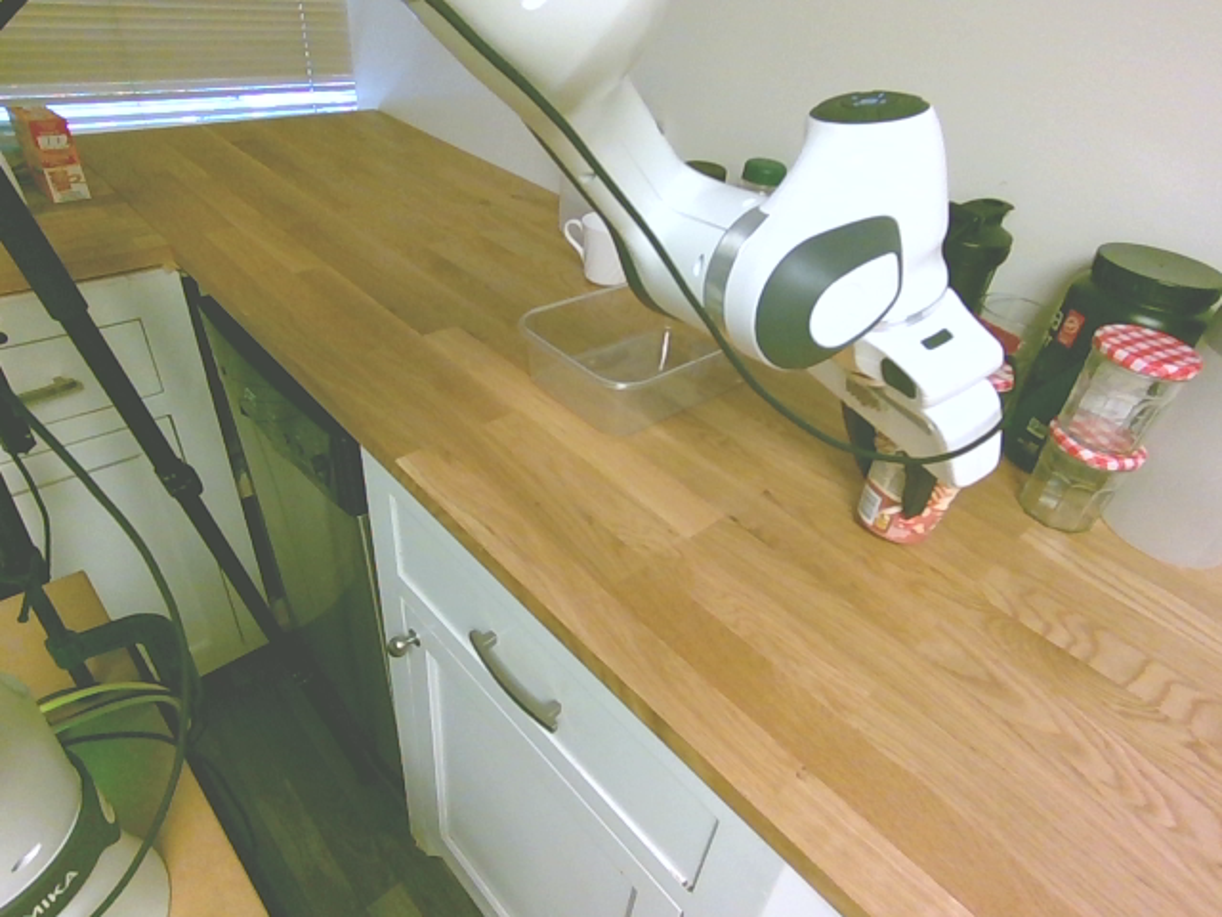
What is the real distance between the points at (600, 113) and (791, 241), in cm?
12.6
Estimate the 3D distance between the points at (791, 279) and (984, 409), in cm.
18.0
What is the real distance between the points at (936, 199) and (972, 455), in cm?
17.0
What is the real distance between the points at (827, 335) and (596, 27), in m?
0.22
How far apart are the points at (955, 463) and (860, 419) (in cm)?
13.5
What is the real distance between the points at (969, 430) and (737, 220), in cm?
20.8
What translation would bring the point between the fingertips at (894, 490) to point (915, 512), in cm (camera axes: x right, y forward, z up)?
0.7, -2.9, -1.8
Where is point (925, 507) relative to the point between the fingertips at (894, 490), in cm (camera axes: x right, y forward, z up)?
1.5, -2.9, -1.3
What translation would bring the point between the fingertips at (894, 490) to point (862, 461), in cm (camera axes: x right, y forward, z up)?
-2.6, 0.8, 2.5
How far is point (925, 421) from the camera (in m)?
0.52
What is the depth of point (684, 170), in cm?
48.4
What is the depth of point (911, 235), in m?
0.45
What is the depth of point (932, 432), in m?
0.52
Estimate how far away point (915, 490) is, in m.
0.60
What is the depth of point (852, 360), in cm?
52.4
